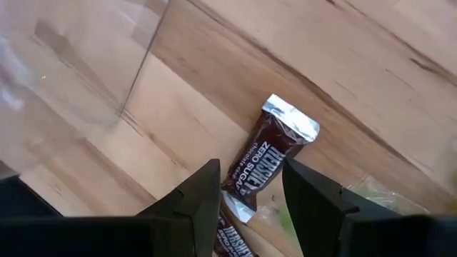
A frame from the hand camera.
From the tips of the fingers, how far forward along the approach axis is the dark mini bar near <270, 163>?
1.4 cm.
